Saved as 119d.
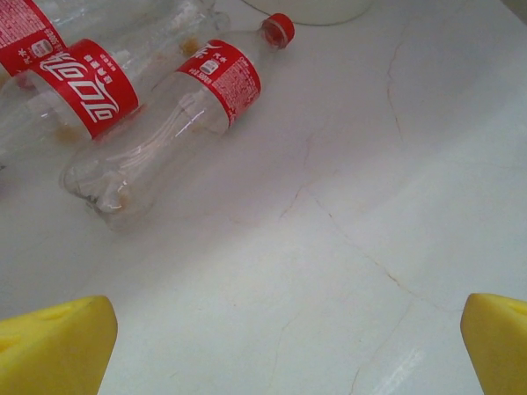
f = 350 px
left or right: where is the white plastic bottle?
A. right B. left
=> B.
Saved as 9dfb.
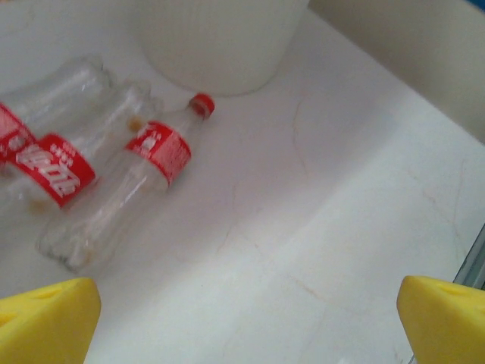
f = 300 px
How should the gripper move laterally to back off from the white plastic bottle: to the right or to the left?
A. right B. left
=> A.
